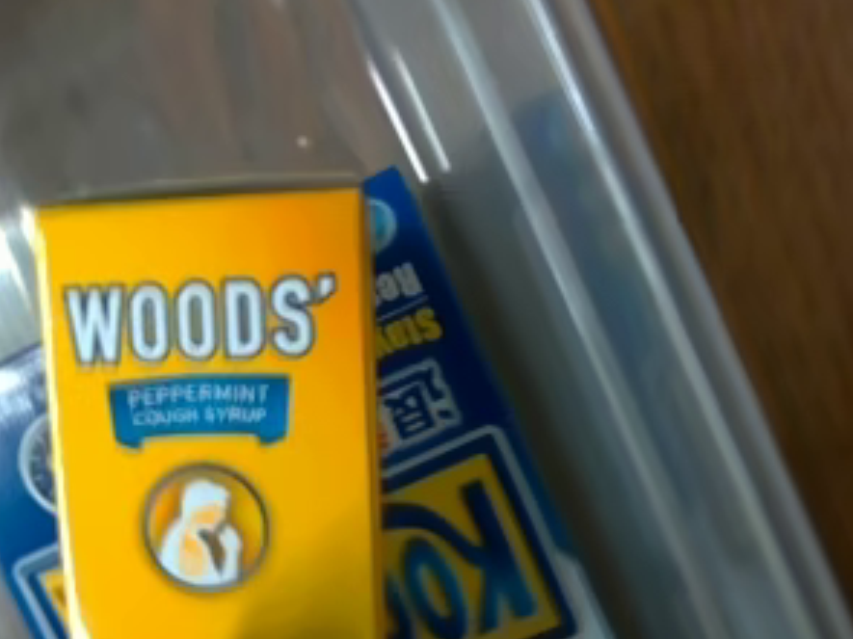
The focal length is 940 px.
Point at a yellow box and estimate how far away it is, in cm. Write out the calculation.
Location: (206, 287)
Endpoints: (71, 606), (376, 581)
Size in the image = √((376 − 71)² + (606 − 581)²) = 306 px
Real size ≈ 3.8 cm
Depth = focal length × real size / size in the image = 940 × 3.8 / 306 = 11.7 cm
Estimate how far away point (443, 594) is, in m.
0.163
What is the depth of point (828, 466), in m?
0.193
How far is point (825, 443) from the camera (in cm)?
19.3
